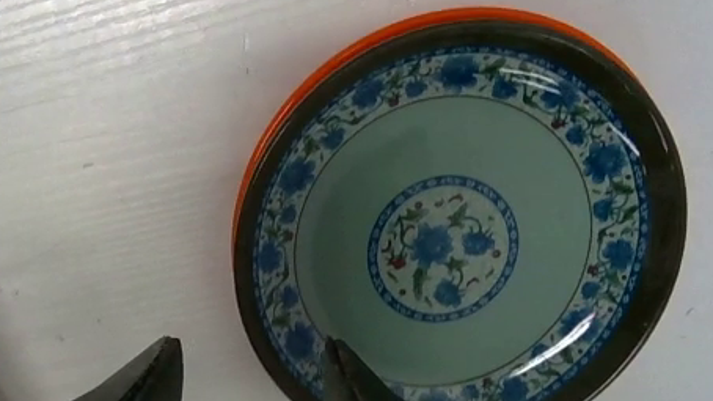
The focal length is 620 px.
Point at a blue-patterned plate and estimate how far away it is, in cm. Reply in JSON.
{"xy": [464, 200], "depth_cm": 21.1}
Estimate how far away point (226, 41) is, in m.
0.20
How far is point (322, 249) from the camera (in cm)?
21.3
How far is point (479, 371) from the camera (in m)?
0.23
